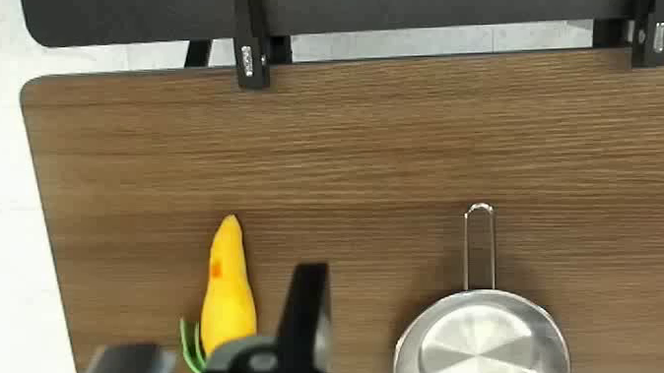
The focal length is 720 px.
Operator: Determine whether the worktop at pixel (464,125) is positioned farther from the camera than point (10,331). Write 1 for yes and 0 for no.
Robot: 0
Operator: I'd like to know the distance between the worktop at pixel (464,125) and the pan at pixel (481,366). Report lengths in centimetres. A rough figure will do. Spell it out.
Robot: Twenty centimetres.
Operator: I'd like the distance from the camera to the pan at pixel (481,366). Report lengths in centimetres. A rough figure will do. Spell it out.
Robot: Fifty-six centimetres.
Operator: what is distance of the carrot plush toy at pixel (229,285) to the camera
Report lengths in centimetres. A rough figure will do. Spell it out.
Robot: Fifty-four centimetres.
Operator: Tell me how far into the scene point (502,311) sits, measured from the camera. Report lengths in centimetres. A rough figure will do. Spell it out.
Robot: Fifty-five centimetres.
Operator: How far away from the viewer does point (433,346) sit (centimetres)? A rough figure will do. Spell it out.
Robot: Fifty-six centimetres.
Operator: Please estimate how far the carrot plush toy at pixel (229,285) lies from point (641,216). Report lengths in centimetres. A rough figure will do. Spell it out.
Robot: Thirty-one centimetres.
